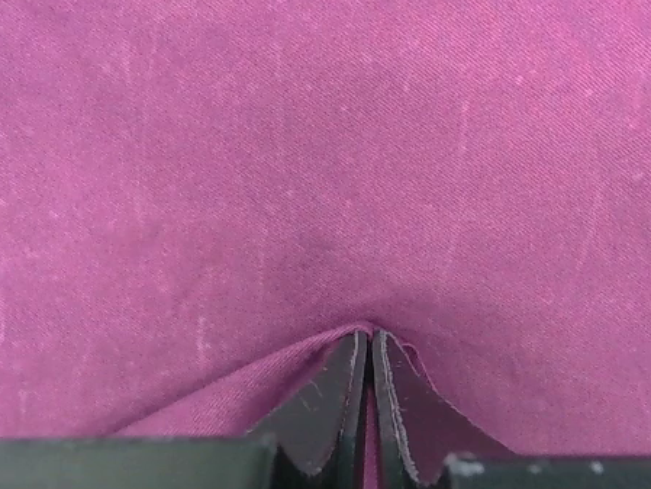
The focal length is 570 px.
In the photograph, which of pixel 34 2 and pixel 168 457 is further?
pixel 34 2

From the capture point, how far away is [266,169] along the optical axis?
0.484ft

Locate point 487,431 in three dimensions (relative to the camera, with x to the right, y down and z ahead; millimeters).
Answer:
(24, 27, 80)

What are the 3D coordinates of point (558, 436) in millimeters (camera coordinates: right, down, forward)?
(62, 51, 144)

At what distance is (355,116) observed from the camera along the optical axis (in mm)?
144

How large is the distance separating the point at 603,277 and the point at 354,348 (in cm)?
6.7

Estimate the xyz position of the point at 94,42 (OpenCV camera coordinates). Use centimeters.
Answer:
(-5.7, -5.0, 15.0)

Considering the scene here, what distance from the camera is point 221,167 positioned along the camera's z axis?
0.149m

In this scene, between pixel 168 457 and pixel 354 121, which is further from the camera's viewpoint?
pixel 354 121

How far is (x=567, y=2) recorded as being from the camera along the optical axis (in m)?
0.135

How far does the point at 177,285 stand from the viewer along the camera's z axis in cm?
15.3

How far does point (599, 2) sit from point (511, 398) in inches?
3.97

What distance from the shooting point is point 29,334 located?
15.9 cm

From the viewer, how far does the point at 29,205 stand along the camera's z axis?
15.6 cm

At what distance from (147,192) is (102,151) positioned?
0.050 feet

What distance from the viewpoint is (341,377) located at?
10.6 centimetres

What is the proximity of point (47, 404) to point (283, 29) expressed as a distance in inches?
4.65

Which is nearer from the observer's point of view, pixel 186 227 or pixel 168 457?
pixel 168 457

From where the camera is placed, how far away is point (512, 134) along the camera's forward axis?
139mm

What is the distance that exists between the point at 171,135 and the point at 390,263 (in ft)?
0.211

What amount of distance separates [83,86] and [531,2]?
0.370 feet
